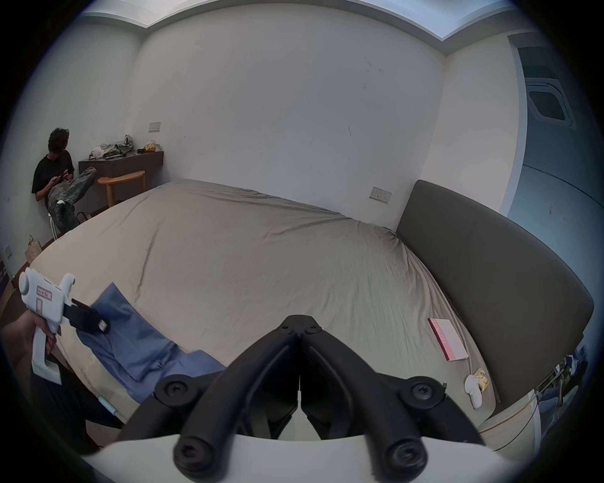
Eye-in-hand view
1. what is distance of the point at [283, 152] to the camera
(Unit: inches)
49 in
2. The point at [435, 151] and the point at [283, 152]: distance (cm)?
120 cm
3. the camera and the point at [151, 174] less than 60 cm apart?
no
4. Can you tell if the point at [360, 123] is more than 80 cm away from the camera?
yes
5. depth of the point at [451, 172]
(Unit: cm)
85 cm
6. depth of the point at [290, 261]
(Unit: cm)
70 cm
